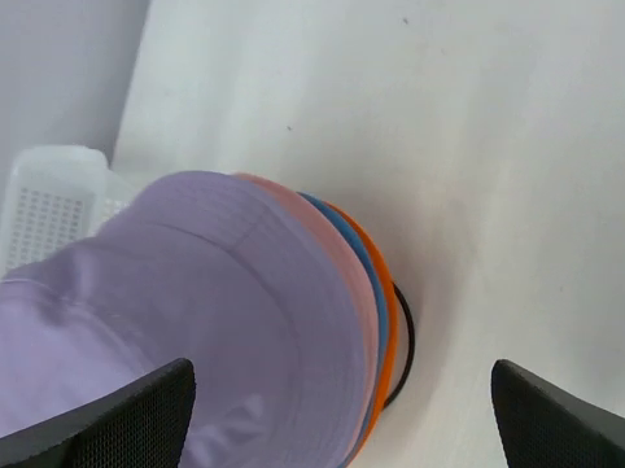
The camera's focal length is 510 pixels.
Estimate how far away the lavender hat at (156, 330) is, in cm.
26.7
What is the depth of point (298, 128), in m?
0.52
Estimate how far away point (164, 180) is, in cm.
32.8
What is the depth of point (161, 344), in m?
0.23
